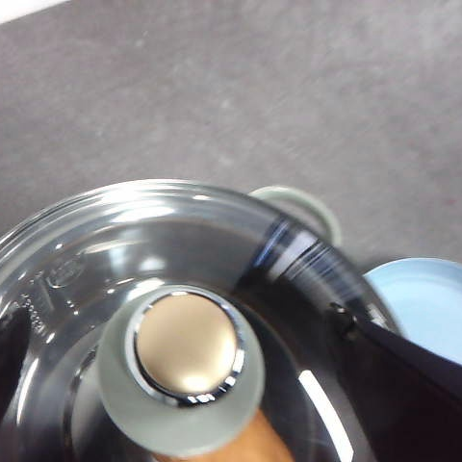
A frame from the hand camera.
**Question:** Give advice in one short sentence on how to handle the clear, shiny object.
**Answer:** Hold the glass lid firmly by its knob and keep it level so it doesn't slip or break.

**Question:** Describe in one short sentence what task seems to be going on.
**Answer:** The gripper seems to be moving or placing the lid of a pot.

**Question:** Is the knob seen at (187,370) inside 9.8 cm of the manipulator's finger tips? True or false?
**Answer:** True

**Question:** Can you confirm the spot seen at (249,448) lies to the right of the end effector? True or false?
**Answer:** True

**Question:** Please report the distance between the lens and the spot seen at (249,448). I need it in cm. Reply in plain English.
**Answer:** Somewhere near 23.8 cm.

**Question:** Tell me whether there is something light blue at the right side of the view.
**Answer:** Yes, there is.

